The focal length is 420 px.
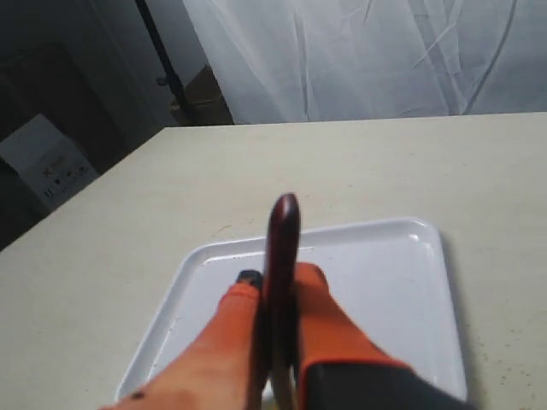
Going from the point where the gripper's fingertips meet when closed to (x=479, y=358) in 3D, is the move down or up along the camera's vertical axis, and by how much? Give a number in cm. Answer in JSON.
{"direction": "down", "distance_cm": 7.7}

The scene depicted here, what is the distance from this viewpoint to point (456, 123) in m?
0.511

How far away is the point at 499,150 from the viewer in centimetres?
44.2

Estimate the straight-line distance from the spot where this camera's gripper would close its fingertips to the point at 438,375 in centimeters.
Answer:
20.3

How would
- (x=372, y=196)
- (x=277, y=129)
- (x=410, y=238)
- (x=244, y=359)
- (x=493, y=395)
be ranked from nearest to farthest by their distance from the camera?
(x=244, y=359)
(x=493, y=395)
(x=410, y=238)
(x=372, y=196)
(x=277, y=129)

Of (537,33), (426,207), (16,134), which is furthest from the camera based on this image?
(16,134)

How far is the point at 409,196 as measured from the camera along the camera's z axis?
42.9cm

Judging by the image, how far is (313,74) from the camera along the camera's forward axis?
2.478ft

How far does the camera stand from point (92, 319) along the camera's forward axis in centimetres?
44.0

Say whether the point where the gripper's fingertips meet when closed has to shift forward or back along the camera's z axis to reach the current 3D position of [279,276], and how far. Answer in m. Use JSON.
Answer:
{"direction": "back", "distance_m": 0.031}

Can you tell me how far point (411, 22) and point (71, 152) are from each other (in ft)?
3.830

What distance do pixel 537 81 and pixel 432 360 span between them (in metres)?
0.469

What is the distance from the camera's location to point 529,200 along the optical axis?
1.221 feet

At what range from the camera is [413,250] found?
1.202 feet

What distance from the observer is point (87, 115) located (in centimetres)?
162.7

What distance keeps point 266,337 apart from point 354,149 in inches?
18.79

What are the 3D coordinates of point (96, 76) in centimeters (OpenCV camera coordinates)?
(-66.5, -41.9, 160.0)

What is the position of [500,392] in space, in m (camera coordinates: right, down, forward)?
(0.137, 0.123, 0.255)

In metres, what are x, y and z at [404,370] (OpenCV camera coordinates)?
(0.020, 0.028, 0.066)

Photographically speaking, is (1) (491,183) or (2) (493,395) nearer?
(2) (493,395)

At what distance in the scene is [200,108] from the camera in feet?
3.033

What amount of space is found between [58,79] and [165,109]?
16.27 inches

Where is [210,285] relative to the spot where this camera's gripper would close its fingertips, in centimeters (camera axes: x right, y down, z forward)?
(-6.3, 6.4, 30.1)

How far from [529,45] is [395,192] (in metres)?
0.306

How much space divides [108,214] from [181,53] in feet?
2.271

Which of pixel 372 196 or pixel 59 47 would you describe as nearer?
pixel 372 196

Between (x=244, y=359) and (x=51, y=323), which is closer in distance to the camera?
(x=244, y=359)
